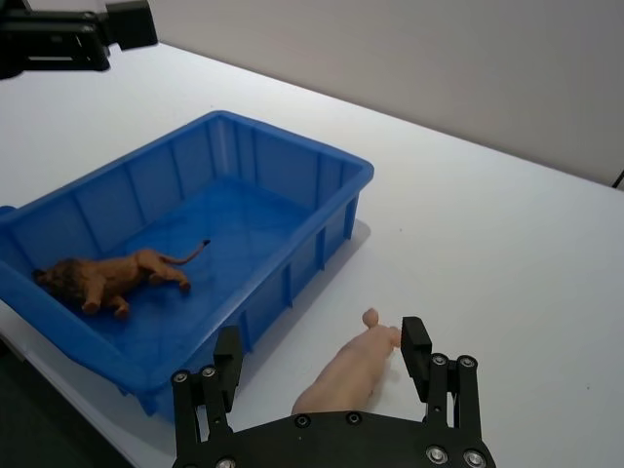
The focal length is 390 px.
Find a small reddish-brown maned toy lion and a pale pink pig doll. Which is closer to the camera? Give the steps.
Small reddish-brown maned toy lion: pixel (94, 285), depth ≈ 26.6 cm
Pale pink pig doll: pixel (347, 380), depth ≈ 20.7 cm
Comparison: 20.7 < 26.6
Answer: pale pink pig doll
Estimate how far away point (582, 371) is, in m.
0.270
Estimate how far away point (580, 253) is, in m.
0.358
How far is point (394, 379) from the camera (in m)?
0.262
